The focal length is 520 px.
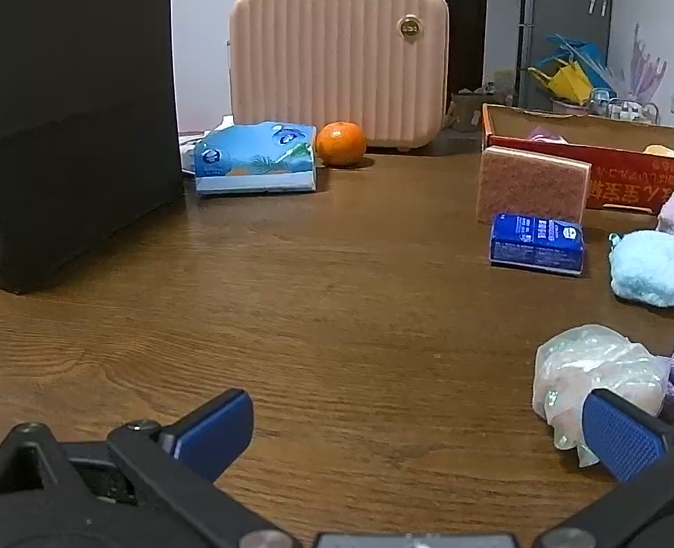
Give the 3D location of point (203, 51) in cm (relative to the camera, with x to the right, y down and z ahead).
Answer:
(-82.5, -129.4, 280.3)

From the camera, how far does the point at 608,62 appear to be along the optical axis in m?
2.643

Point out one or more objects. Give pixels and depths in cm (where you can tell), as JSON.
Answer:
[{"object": "black paper bag", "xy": [56, 81], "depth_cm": 37.3}, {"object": "puff", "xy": [596, 378]}, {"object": "pink case", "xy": [340, 70], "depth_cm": 66.0}, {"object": "blue packet", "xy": [537, 243], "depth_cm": 37.4}]

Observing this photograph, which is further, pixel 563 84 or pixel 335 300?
pixel 563 84

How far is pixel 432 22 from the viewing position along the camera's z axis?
605mm

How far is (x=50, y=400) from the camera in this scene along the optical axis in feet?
0.878

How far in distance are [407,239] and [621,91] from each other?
257.9cm

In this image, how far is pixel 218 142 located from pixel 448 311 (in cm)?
33.9

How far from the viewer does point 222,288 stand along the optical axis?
38.1 centimetres

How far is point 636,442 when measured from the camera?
98 mm

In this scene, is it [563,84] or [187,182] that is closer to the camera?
[187,182]

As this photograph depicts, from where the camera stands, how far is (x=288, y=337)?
1.061 ft

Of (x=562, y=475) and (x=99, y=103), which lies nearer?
(x=562, y=475)

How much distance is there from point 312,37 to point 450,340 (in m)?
0.500

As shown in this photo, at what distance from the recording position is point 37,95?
358 mm

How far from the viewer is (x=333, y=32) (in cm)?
63.6

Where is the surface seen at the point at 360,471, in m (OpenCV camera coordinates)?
(0.008, 0.090, 0.224)

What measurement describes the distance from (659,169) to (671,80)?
69.36 inches
